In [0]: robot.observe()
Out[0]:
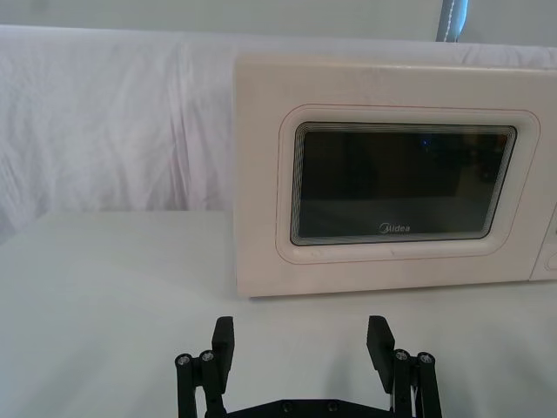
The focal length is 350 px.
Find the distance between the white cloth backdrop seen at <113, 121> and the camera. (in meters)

0.635

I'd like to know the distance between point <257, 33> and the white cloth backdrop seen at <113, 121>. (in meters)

0.415

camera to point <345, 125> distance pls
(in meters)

0.313

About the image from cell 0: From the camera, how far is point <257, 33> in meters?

0.832

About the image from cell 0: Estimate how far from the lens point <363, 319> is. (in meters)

0.365

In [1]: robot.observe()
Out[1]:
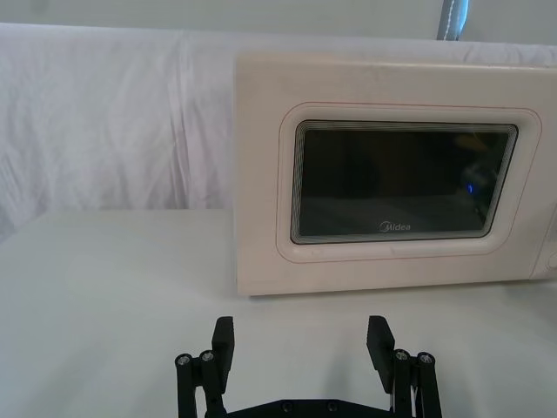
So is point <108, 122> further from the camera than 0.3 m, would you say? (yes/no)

Yes

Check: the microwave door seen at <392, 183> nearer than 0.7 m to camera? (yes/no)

Yes

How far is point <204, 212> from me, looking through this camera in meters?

0.617

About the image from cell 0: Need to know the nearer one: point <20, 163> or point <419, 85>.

point <419, 85>

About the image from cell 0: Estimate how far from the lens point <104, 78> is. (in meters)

0.609

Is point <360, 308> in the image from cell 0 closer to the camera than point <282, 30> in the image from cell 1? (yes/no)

Yes

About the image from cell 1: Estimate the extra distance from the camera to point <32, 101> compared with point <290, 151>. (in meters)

0.296

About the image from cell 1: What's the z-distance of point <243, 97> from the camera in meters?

0.287

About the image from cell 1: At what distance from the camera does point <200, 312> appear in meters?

0.373

